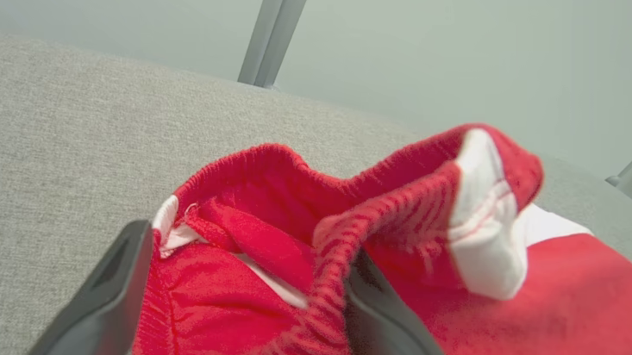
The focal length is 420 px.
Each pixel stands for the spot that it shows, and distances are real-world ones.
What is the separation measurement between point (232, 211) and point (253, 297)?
0.04 meters

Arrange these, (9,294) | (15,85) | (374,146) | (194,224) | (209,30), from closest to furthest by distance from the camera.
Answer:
(9,294), (194,224), (15,85), (374,146), (209,30)

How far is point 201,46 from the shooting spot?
0.58 metres

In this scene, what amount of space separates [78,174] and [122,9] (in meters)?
0.40

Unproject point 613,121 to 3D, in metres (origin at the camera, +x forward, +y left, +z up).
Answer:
(1.044, -0.632, 0.116)

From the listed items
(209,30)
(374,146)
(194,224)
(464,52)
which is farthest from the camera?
(464,52)

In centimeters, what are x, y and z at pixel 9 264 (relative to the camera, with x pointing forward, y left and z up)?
(14.2, 11.9, -3.3)

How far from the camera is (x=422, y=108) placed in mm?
819

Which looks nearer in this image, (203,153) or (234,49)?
(203,153)

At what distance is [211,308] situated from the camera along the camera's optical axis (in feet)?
0.51

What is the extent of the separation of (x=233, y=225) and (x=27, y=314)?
88mm

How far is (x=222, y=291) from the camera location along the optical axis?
0.16 metres

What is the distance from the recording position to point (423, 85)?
0.79 metres

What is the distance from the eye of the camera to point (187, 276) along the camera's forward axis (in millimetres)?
165

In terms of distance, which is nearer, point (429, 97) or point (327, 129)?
point (327, 129)

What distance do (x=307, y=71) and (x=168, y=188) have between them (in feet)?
1.61

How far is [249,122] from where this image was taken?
1.057ft

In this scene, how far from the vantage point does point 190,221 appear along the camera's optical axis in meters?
0.18

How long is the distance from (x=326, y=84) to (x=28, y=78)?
1.671ft

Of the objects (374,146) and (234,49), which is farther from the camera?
(234,49)

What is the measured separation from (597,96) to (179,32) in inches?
33.32

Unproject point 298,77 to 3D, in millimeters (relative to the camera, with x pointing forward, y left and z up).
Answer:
(675, 28, 155)

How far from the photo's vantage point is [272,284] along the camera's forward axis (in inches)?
6.68
